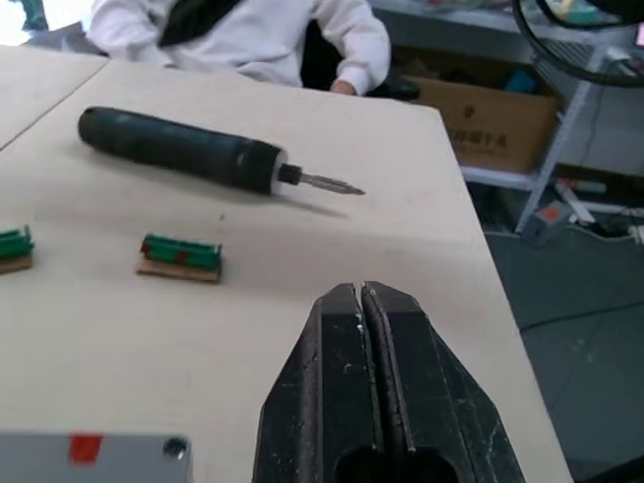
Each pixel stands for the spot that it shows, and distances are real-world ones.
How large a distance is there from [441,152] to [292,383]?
46.0 centimetres

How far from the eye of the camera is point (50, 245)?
0.302m

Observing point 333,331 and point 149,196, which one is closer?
point 333,331

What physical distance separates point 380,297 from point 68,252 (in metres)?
0.275

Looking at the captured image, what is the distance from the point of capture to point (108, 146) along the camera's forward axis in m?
0.394

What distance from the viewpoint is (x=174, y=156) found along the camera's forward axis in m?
0.385

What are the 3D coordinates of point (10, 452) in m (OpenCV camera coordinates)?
(-0.096, 0.065, 0.146)

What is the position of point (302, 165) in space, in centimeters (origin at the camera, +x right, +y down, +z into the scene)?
(-1.7, -6.6, 43.2)

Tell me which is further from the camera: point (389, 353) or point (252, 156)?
point (252, 156)

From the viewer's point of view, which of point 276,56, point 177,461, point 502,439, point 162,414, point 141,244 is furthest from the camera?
point 276,56

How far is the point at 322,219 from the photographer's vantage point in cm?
37.0

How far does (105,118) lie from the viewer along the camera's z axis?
1.269ft

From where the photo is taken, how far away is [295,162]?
1.425 ft

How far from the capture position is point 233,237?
337 mm

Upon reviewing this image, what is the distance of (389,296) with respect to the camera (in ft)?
0.267

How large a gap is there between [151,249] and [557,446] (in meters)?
0.246

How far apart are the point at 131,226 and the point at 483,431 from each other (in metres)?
0.309

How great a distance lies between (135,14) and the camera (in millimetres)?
922

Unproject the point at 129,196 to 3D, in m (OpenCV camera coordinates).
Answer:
(-0.141, -0.033, 0.358)

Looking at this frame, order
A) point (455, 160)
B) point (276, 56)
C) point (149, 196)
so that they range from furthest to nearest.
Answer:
point (276, 56)
point (455, 160)
point (149, 196)

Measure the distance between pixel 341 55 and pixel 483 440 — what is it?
107.1cm

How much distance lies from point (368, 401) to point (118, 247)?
28.3 cm
